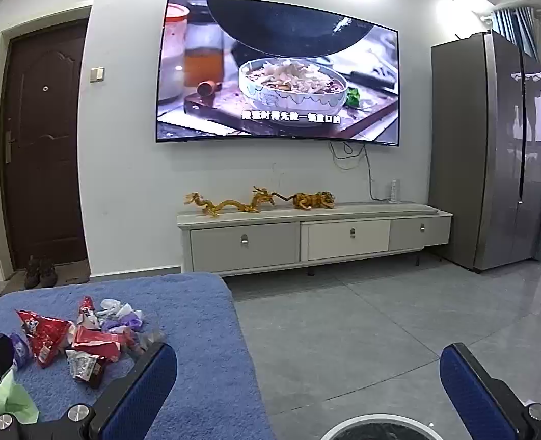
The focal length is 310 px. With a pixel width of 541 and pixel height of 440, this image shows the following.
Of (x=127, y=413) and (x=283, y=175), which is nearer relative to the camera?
(x=127, y=413)

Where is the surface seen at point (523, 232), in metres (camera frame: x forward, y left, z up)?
(1.886, -1.985, -0.040)

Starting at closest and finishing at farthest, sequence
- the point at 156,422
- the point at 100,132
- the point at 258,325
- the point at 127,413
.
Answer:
the point at 127,413 → the point at 156,422 → the point at 258,325 → the point at 100,132

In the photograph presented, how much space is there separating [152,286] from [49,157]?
2092mm

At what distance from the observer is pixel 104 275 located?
1.69 m

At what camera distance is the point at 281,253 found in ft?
5.48

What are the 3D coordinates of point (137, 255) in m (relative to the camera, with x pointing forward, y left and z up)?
(1.725, 0.787, -0.191)

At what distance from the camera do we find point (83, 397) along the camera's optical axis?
0.942 feet

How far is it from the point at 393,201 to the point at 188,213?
54.71 inches

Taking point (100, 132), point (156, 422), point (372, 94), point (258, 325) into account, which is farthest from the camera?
point (372, 94)

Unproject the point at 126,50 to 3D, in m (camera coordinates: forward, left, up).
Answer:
(1.464, 0.844, 0.981)

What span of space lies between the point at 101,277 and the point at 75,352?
1.56 metres

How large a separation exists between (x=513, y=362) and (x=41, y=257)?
3105mm

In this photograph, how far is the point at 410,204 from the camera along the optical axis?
2137 millimetres

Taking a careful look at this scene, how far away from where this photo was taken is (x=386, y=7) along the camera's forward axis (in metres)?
1.83

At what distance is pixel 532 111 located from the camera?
5.488 ft

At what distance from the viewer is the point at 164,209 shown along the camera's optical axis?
1713mm

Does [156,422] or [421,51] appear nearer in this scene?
[156,422]

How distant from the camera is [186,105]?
5.146 ft

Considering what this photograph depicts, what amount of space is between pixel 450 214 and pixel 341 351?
57.51 inches

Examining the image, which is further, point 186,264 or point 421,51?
point 421,51

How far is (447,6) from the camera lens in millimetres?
1968

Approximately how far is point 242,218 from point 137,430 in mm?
1516
